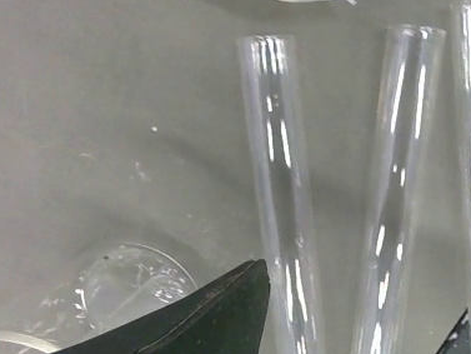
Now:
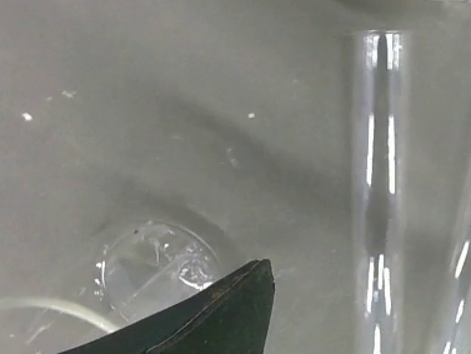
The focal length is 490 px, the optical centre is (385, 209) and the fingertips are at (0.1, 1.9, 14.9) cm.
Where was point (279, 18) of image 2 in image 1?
[166, 31]
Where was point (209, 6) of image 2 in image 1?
[101, 25]
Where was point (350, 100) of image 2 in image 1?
[243, 107]
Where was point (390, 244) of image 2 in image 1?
[302, 249]
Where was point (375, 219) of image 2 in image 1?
[283, 224]
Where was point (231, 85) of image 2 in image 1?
[134, 100]
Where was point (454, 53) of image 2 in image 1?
[342, 52]
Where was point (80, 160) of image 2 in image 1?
out of view
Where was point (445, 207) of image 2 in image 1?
[353, 207]
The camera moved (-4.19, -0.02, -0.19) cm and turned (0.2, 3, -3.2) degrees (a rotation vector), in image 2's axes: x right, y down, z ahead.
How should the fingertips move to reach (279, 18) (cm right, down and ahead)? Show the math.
Same point in image 1: (166, 31)
Lens distortion: small
Without the rotation = (166, 31) rotated by (-0.2, -3, 3.2) degrees = (145, 16)
Parallax in x = 145 − 279 = -134 px
Pixels from centre = 145 − 385 = -240 px
Depth = (focal length × move right − pixels from centre × move ahead) / parallax = (490 × (-4.19) − (-240) × (-0.19)) / (-134) = (-2053.1 − 45.6) / (-134) = -2098.7 / (-134) = 15.7 cm
Right of the camera = (x − centre x) × depth / focal length = (279 − 385) × 15.7 / 490 = -3.4 cm
Down from the camera = (y − centre y) × depth / focal length = (18 − 209) × 15.7 / 490 = -6.1 cm
From the fingertips = (right, down, depth) − fingertips = (-3.4, -6.1, 15.7) − (0.1, 1.9, 14.9) = (-3.5, -8.0, 0.8) cm
Between the fingers? no
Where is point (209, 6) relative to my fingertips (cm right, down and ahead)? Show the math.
Same point in image 1: (101, 25)
Lens distortion: small
Without the rotation = (101, 25) rotated by (-0.2, -3, 3.2) degrees = (77, 4)
Parallax in x = 77 − 209 = -132 px
Pixels from centre = 77 − 385 = -308 px
Depth = (focal length × move right − pixels from centre × move ahead) / parallax = (490 × (-4.19) − (-308) × (-0.19)) / (-132) = (-2053.1 − 58.52) / (-132) = -2111.62 / (-132) = 16.0 cm
Right of the camera = (x − centre x) × depth / focal length = (209 − 385) × 16.0 / 490 = -5.7 cm
Down from the camera = (y − centre y) × depth / focal length = (6 − 209) × 16.0 / 490 = -6.6 cm
From the fingertips = (right, down, depth) − fingertips = (-5.7, -6.6, 16.0) − (0.1, 1.9, 14.9) = (-5.8, -8.5, 1.1) cm
Between the fingers? no
